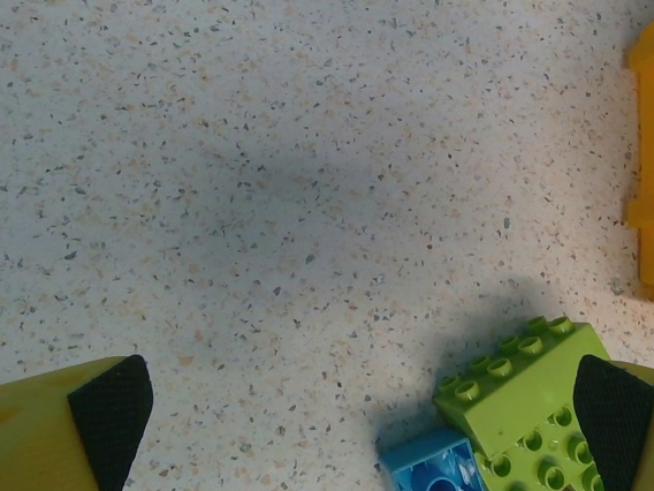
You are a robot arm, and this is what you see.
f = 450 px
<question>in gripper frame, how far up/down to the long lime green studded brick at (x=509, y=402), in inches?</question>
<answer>Down: 2.4 inches</answer>
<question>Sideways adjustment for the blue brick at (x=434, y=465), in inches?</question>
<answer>Right: 1.1 inches</answer>
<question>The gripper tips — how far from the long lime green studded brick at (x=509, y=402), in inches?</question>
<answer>About 3.7 inches</answer>
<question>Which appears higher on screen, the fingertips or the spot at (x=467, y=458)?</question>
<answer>The fingertips</answer>
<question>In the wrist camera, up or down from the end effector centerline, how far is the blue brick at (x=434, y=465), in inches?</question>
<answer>Down: 3.4 inches</answer>
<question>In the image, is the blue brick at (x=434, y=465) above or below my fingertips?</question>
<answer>Below</answer>
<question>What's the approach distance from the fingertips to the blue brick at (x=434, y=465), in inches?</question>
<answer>About 1.6 inches</answer>
